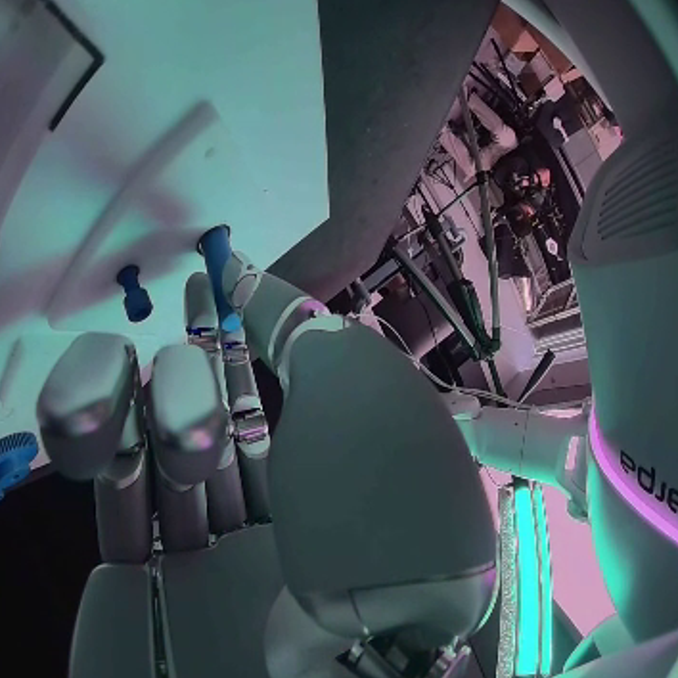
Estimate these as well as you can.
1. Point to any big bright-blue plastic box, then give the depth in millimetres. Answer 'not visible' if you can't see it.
not visible
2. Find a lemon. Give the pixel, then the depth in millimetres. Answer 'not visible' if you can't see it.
not visible
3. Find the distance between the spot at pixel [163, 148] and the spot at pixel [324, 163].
About 111 millimetres.
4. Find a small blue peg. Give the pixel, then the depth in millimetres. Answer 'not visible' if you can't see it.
[217, 267], 119 millimetres
